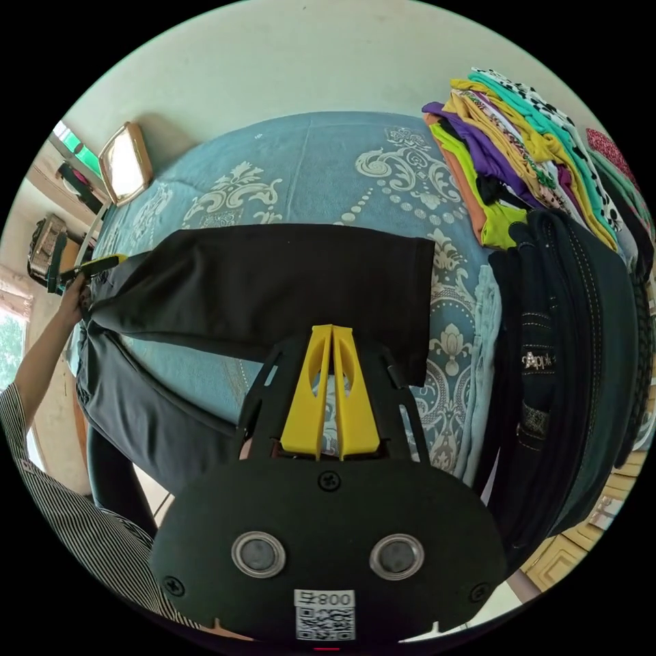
Input: I'm checking: pixel (346, 490) further than 1.7 centimetres from the camera? Reply YES or NO.
Output: YES
Input: I'm checking: pixel (473, 408) further than 30 centimetres from the camera? Reply YES or NO.
Output: NO
Input: I'm checking: pixel (342, 189) further than 60 centimetres from the camera? Reply YES or NO.
Output: NO
Input: I'm checking: pixel (335, 219) further than 20 centimetres from the camera? Reply YES or NO.
Output: YES
